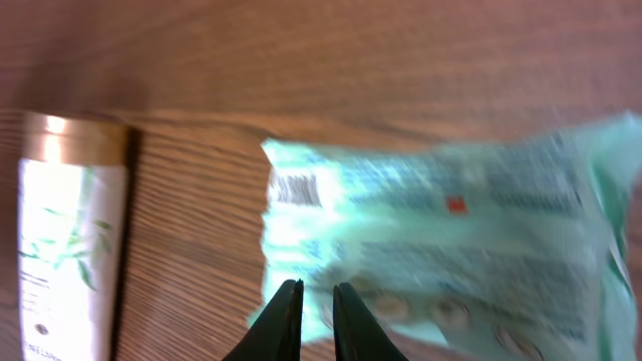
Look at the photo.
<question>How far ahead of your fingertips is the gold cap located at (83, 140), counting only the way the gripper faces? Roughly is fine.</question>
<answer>approx. 10 cm</answer>
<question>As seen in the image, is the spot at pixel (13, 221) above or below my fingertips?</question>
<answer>above</answer>
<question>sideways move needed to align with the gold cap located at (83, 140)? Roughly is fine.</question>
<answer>13 cm to the left</answer>
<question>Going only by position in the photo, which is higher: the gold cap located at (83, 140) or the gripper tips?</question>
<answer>the gold cap located at (83, 140)</answer>
